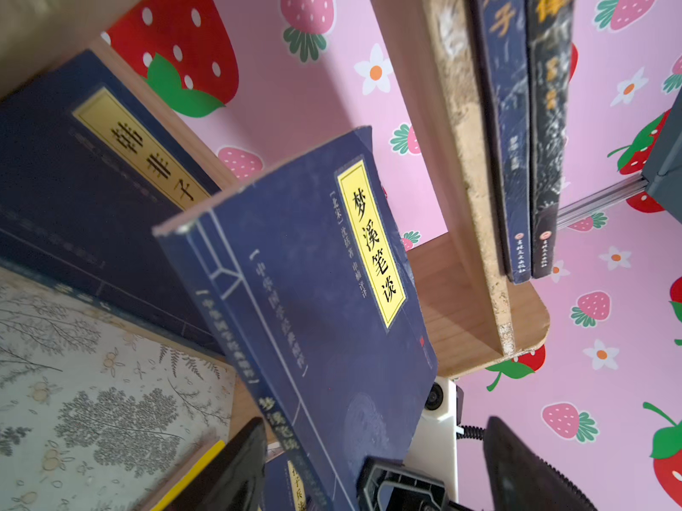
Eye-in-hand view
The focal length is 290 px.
Prompt: In a coordinate system for this image where y increases upward, would the yellow label seen at 103,114 get a lower y value than the navy book seen at 287,254?
A) no
B) yes
Response: A

Prompt: Would the navy book seen at 287,254 need a longer hook than the yellow label seen at 103,114 to pull it in to the camera?
A) yes
B) no
Response: B

Prompt: If image x increased to the left instead, would the x of the yellow label seen at 103,114 minus the x of the navy book seen at 287,254 be positive or negative?
A) positive
B) negative
Response: A

Prompt: Which side of the photo, bottom or top, should a crop start from so that the yellow label seen at 103,114 disappears before the navy book seen at 287,254?
A) top
B) bottom
Response: A

